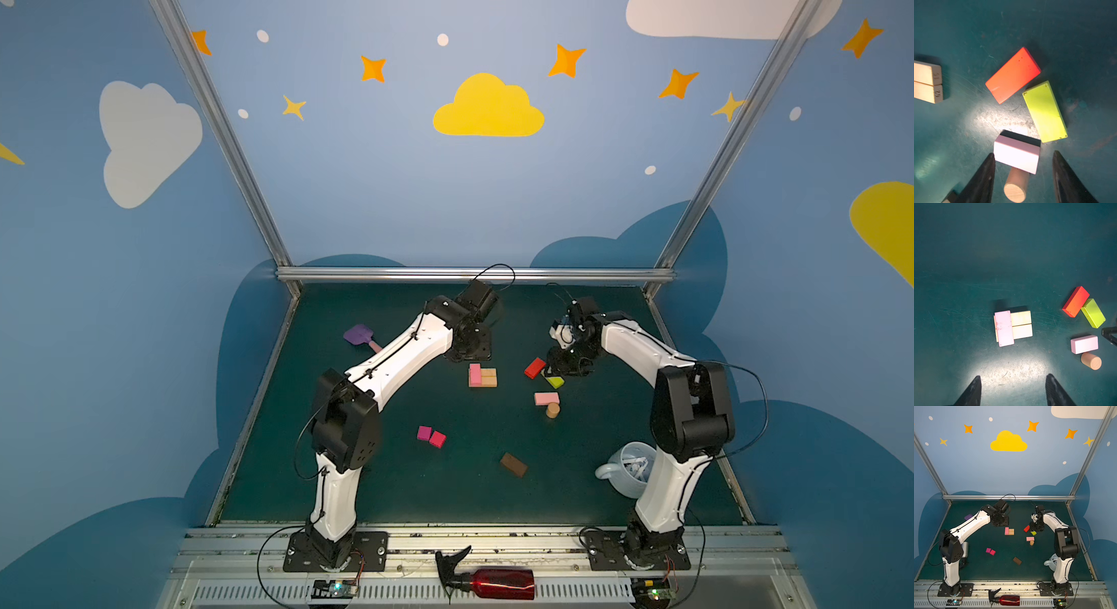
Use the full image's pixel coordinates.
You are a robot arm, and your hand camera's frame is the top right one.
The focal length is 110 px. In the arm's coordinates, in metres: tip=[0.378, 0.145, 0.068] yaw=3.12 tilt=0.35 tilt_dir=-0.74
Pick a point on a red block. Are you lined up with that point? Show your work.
Red block: pixel (1013, 75)
Going straight down, the gripper lands at: (1030, 124)
Gap right in the image ≈ -0.017 m
Gap up in the image ≈ 0.060 m
Image right, in the arm's axes = (cos(yaw), sin(yaw)) = (cos(3.12), sin(3.12)) = (-1.000, 0.022)
Image up, in the arm's axes = (-sin(yaw), cos(yaw)) = (-0.022, -1.000)
Move = gap right × image right + gap up × image up = -0.017 × (-1.000, 0.022) + 0.060 × (-0.022, -1.000) = (0.016, -0.060) m
New position = tip + move = (0.378, 0.145) + (0.016, -0.060) = (0.394, 0.085) m
Length of the move = √(0.016² + (-0.060)²) = 0.062 m
Lined up (within 0.02 m)? 0.062 ≥ 0.02, so no
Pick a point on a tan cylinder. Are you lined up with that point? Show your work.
Tan cylinder: pixel (1016, 188)
Going straight down, the gripper lands at: (1030, 124)
Gap right in the image ≈ -0.014 m
Gap up in the image ≈ -0.069 m
Image right, in the arm's axes = (cos(yaw), sin(yaw)) = (cos(3.12), sin(3.12)) = (-1.000, 0.022)
Image up, in the arm's axes = (-sin(yaw), cos(yaw)) = (-0.022, -1.000)
Move = gap right × image right + gap up × image up = -0.014 × (-1.000, 0.022) + (-0.069) × (-0.022, -1.000) = (0.016, 0.069) m
New position = tip + move = (0.378, 0.145) + (0.016, 0.069) = (0.394, 0.214) m
Length of the move = √(0.016² + 0.069²) = 0.071 m
Lined up (within 0.02 m)? 0.071 ≥ 0.02, so no
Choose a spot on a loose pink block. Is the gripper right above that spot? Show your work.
Loose pink block: pixel (1016, 154)
Going straight down, the gripper lands at: (1030, 124)
Gap right in the image ≈ -0.015 m
Gap up in the image ≈ -0.034 m
Image right, in the arm's axes = (cos(yaw), sin(yaw)) = (cos(3.12), sin(3.12)) = (-1.000, 0.022)
Image up, in the arm's axes = (-sin(yaw), cos(yaw)) = (-0.022, -1.000)
Move = gap right × image right + gap up × image up = -0.015 × (-1.000, 0.022) + (-0.034) × (-0.022, -1.000) = (0.016, 0.034) m
New position = tip + move = (0.378, 0.145) + (0.016, 0.034) = (0.394, 0.179) m
Length of the move = √(0.016² + 0.034²) = 0.038 m
Lined up (within 0.02 m)? 0.038 ≥ 0.02, so no
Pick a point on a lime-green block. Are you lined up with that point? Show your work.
Lime-green block: pixel (1045, 112)
Going straight down, the gripper lands at: (1030, 124)
Gap right in the image ≈ 0.017 m
Gap up in the image ≈ 0.023 m
Image right, in the arm's axes = (cos(yaw), sin(yaw)) = (cos(3.12), sin(3.12)) = (-1.000, 0.022)
Image up, in the arm's axes = (-sin(yaw), cos(yaw)) = (-0.022, -1.000)
Move = gap right × image right + gap up × image up = 0.017 × (-1.000, 0.022) + 0.023 × (-0.022, -1.000) = (-0.018, -0.023) m
New position = tip + move = (0.378, 0.145) + (-0.018, -0.023) = (0.360, 0.122) m
Length of the move = √((-0.018)² + (-0.023)²) = 0.029 m
Lined up (within 0.02 m)? 0.029 ≥ 0.02, so no
